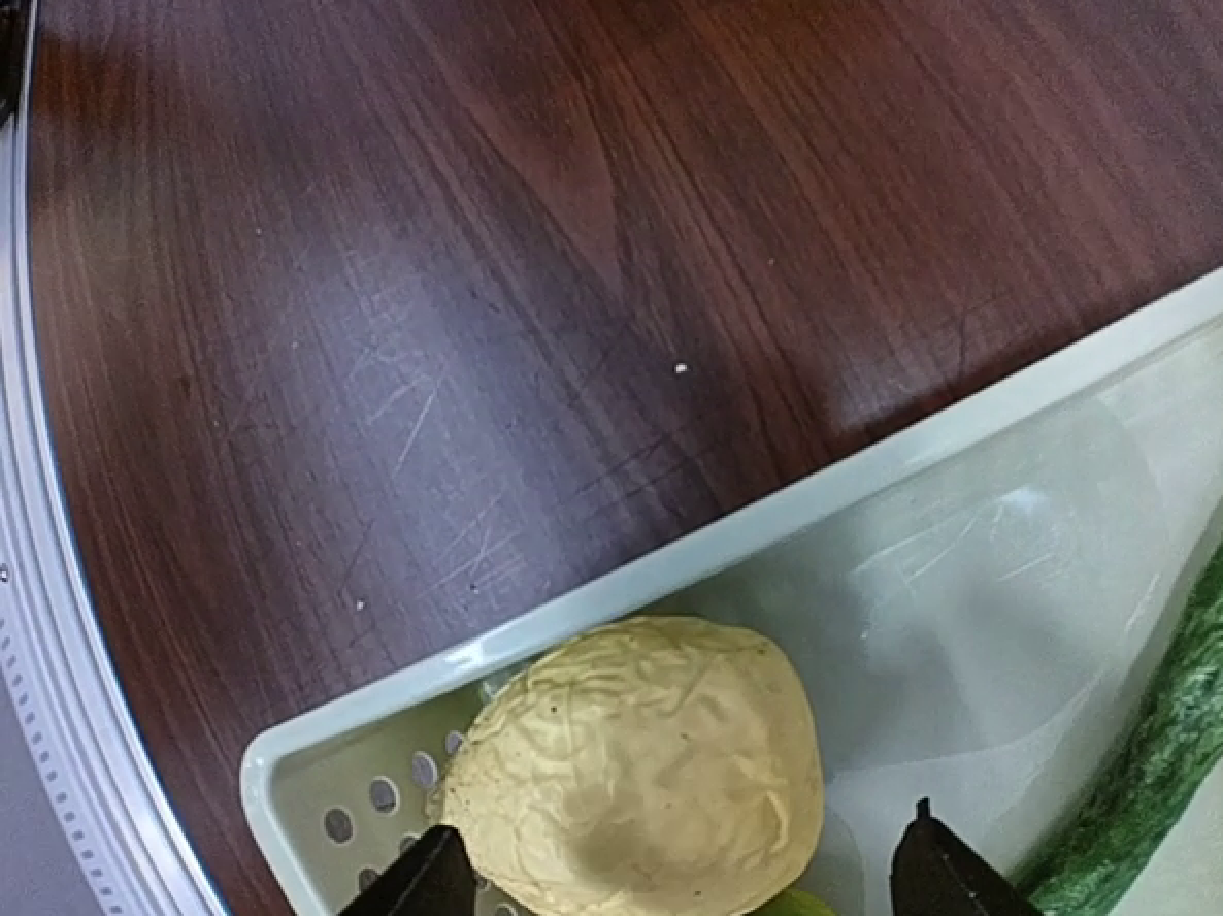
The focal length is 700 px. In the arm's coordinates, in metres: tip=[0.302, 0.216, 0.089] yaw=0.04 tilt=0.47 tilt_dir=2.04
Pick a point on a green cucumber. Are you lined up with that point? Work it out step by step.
Green cucumber: pixel (1207, 681)
Spot straight below the gripper: (702, 816)
Gap right in the image ≈ 0.111 m
Gap up in the image ≈ 0.011 m
Image right, in the arm's axes = (cos(yaw), sin(yaw)) = (cos(0.04), sin(0.04)) = (0.999, 0.040)
Image up, in the arm's axes = (-sin(yaw), cos(yaw)) = (-0.040, 0.999)
Move = gap right * image right + gap up * image up = 0.111 * (0.999, 0.040) + 0.011 * (-0.040, 0.999) = (0.110, 0.015) m
Goal = tip + move = (0.302, 0.216) + (0.110, 0.015) = (0.412, 0.231) m
Length of the move = sqrt(0.110^2 + 0.015^2) = 0.111 m
Lined up (within 0.02 m)? 0.111 >= 0.02, so no
